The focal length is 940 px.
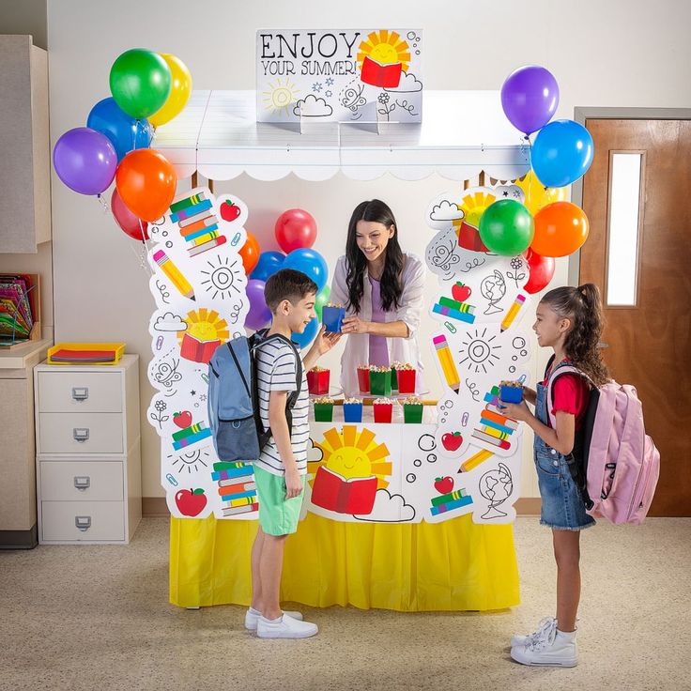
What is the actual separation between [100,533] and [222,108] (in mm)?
2063

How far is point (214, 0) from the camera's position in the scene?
4.47 metres

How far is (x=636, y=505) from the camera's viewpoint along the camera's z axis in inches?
120

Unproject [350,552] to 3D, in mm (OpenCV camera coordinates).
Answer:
(20, 811, 3686)

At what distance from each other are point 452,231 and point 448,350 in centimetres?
44

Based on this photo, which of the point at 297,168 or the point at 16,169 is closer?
the point at 297,168

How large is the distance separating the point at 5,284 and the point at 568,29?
9.74 feet

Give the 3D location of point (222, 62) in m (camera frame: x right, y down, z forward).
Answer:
(-0.59, -1.36, 4.50)

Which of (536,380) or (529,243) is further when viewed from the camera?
(536,380)

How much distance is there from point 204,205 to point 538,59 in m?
1.99

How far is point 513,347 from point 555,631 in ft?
3.36

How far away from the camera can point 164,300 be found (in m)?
3.50

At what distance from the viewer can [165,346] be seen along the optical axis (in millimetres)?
3533

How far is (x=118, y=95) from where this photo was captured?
3219 millimetres

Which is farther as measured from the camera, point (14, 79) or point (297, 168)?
point (14, 79)

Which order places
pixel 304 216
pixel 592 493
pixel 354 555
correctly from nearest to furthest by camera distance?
pixel 592 493 → pixel 354 555 → pixel 304 216

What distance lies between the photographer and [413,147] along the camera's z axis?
11.2 ft

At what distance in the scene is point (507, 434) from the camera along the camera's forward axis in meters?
3.55

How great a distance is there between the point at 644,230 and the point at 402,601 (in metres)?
2.27

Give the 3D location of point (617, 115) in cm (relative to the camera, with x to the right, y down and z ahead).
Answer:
(133, -113, 459)

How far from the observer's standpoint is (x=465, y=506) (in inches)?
142

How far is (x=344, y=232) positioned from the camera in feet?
15.2

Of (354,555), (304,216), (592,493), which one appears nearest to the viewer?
(592,493)
